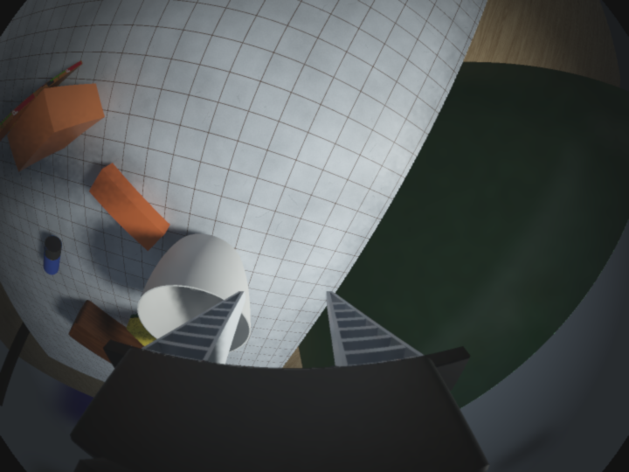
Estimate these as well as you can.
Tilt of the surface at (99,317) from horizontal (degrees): 90
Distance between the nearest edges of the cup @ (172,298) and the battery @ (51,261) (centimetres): 15.3
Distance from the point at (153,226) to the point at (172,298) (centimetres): 8.3
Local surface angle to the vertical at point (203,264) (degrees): 3
